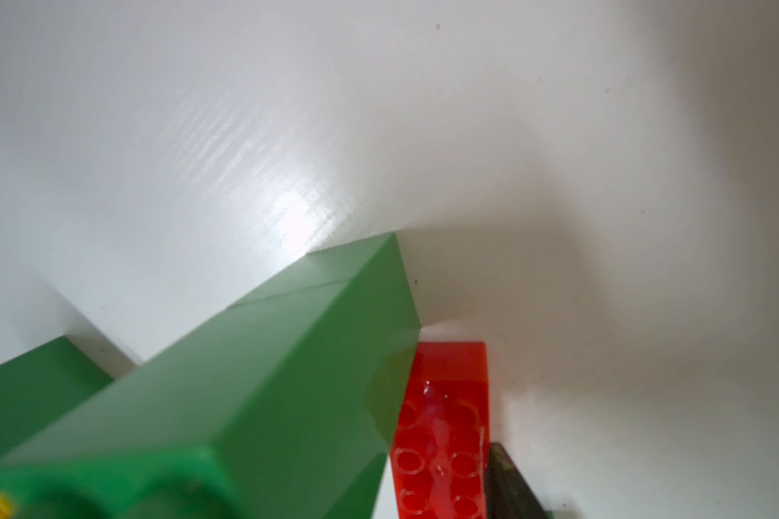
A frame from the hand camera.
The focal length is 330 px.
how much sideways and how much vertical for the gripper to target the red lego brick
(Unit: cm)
Approximately 0.8 cm to the right and 1.5 cm up.

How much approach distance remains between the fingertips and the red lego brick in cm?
Estimated 0.8 cm.

